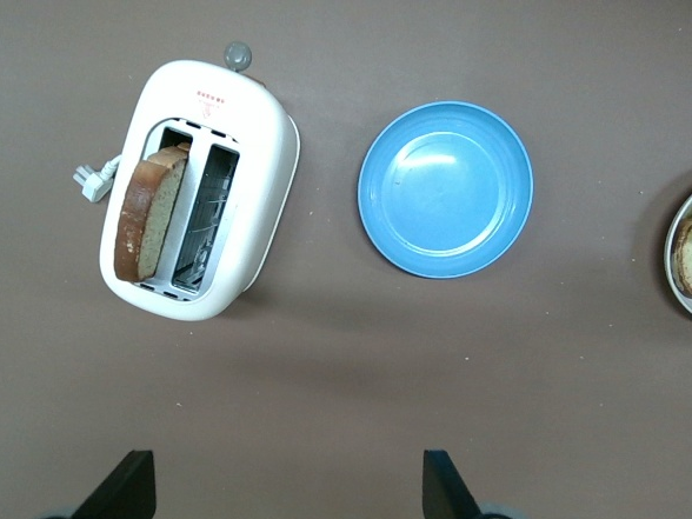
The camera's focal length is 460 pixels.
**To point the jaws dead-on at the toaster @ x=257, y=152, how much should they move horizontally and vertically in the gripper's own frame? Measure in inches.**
left: 1.6 inches, then up: 6.1 inches

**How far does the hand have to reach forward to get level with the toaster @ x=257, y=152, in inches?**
9.1 inches

